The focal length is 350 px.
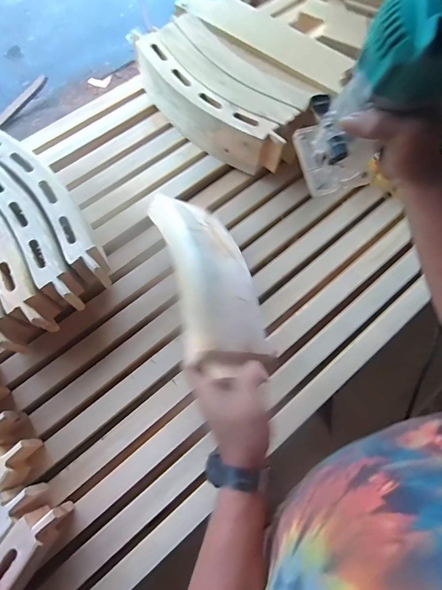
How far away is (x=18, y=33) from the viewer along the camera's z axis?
205.4 cm

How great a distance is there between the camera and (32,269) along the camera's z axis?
1.538 feet

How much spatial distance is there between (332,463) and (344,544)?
11.3 centimetres

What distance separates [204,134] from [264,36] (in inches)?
11.82

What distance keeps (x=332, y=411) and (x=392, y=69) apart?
1.708ft

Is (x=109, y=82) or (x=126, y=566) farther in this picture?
(x=109, y=82)

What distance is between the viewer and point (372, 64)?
289 millimetres

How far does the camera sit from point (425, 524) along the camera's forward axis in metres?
0.196

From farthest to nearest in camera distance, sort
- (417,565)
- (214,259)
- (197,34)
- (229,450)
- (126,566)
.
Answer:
(197,34) → (126,566) → (214,259) → (229,450) → (417,565)

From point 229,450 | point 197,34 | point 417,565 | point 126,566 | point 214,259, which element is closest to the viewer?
point 417,565

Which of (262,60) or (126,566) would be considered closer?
(126,566)

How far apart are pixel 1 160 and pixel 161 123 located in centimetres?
28.7

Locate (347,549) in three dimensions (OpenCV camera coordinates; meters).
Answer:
(0.080, 0.162, 0.221)

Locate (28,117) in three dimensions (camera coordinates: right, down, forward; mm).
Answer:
(-1017, -935, 1828)

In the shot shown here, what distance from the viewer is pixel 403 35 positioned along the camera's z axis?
256 millimetres

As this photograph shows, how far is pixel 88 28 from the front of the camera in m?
2.098

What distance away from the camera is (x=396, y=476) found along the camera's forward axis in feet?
0.806

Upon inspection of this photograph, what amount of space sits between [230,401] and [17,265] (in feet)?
1.119

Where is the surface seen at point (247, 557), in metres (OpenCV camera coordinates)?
(0.024, 0.241, 0.318)

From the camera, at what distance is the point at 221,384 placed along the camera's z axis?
1.191 feet

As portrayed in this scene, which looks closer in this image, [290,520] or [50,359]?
[290,520]

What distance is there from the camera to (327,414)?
61.6 cm

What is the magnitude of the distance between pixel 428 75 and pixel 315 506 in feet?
1.162
